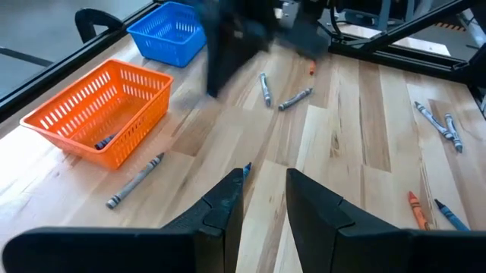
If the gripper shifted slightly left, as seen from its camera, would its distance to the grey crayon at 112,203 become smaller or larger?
Smaller
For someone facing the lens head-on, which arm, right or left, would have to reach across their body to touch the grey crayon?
Left
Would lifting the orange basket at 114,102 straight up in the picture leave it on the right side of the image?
No
